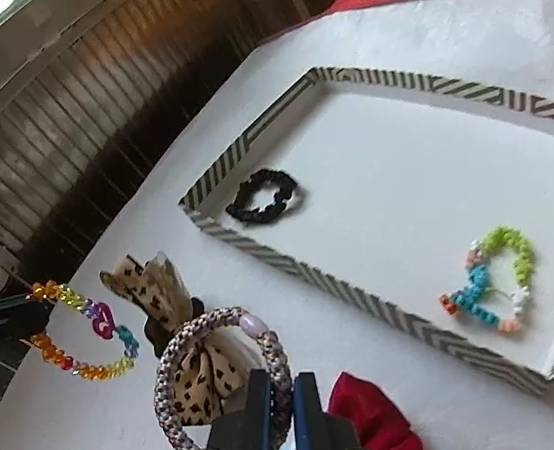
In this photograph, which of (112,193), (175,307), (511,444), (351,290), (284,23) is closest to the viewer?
(511,444)

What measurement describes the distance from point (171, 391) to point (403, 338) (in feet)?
0.510

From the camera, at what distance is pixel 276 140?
1.379ft

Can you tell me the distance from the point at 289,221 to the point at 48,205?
1.210 ft

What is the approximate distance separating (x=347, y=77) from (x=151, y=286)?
29.9 cm

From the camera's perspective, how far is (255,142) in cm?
40.7

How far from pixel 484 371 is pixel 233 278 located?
0.206m

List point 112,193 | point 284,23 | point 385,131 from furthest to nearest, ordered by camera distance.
point 284,23 > point 112,193 > point 385,131

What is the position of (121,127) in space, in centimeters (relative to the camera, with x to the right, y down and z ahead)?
(-23.7, -15.6, 56.6)

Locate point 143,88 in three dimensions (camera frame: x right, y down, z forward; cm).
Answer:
(-20.9, -22.2, 57.9)

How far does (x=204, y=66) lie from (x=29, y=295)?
0.575 m

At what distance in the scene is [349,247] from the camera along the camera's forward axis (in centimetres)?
29.5

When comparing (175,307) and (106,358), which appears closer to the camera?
(175,307)

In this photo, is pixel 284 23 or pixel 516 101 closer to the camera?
pixel 516 101

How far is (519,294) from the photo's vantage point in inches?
8.16

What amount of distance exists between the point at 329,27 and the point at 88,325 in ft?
1.520

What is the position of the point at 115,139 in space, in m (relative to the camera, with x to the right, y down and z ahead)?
(-0.243, -0.136, 0.561)

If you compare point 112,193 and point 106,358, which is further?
point 112,193

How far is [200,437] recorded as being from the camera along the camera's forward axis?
241mm

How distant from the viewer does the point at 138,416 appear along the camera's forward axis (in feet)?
0.891

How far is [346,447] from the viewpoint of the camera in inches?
3.01

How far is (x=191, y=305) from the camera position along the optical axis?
0.284m

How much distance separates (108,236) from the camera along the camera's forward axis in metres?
0.446
